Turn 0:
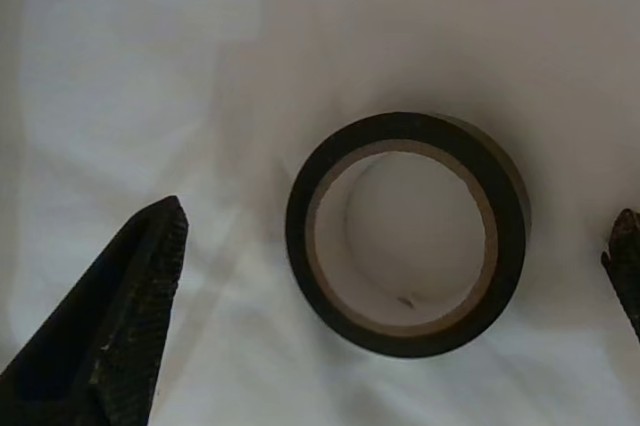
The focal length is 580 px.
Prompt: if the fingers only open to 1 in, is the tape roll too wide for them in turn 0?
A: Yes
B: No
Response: A

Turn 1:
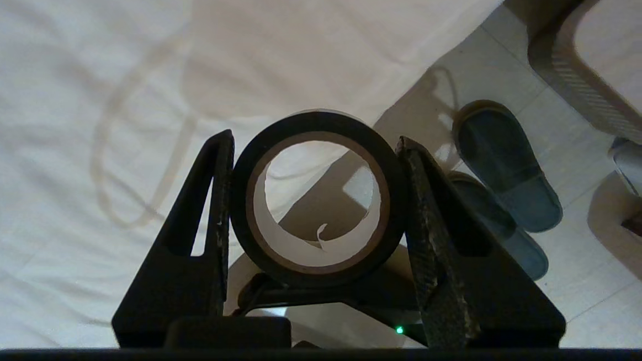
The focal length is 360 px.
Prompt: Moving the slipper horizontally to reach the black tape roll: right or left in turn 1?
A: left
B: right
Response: A

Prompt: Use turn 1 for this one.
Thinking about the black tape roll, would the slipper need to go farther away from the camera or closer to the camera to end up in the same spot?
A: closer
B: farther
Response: A

